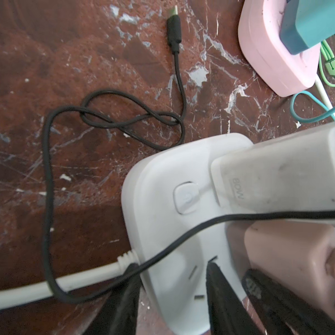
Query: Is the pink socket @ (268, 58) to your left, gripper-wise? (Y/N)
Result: N.
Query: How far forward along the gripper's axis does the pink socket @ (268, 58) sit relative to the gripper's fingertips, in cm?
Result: 13.2
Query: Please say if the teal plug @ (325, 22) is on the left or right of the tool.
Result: right
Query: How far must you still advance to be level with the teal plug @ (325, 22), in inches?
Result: 4.2
